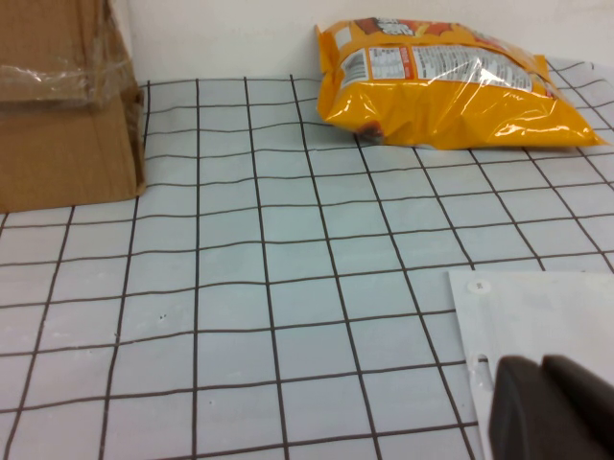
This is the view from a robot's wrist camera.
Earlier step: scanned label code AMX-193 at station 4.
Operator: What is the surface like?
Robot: It is a pale surface marked with a grid of dark lines.
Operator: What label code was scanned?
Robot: The scanned label code was AMX-193.
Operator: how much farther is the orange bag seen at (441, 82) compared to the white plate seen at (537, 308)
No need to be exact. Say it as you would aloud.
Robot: One hundred three millimetres
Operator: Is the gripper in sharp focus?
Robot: No, the dark gripper at the bottom right looks blurry.
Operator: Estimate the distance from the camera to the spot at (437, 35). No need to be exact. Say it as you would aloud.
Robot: Five hundred fifty millimetres
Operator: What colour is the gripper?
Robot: Black or very dark
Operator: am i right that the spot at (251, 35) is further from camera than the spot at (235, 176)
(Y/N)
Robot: Y
